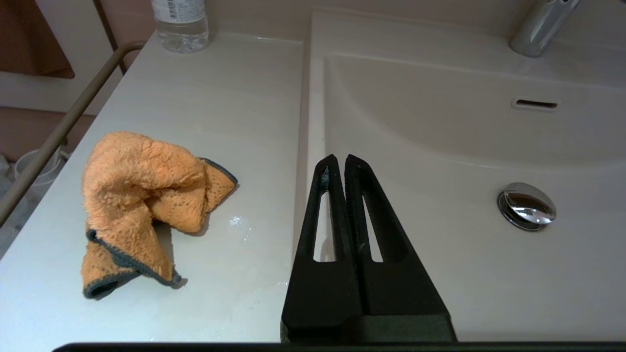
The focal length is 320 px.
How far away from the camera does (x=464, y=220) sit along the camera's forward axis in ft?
1.295

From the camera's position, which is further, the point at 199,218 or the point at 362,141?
the point at 362,141

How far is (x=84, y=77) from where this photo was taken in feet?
1.881

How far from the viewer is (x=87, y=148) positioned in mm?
322

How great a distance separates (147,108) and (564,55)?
56.2 cm

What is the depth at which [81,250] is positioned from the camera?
0.851 ft

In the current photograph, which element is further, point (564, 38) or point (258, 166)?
point (564, 38)

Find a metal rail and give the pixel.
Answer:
[64, 127]

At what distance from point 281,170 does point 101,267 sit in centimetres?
17.7

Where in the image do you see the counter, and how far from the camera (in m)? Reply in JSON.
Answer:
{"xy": [220, 98], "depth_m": 0.393}

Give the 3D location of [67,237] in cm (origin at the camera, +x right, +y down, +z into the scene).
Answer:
(-20.7, 4.8, 26.5)

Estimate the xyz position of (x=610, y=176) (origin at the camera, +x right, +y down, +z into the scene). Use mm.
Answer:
(419, -5, 445)

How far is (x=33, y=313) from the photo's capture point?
228mm

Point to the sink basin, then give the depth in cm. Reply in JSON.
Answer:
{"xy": [439, 137], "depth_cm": 43.8}

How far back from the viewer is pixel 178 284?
25.3 centimetres

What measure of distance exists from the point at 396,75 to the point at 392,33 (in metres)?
0.077

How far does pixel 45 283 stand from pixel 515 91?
0.529 metres

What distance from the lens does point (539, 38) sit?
419mm

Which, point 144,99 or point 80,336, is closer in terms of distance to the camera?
point 80,336

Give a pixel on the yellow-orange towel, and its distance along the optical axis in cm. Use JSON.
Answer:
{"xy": [147, 195], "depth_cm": 25.7}

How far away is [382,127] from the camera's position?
0.431 m
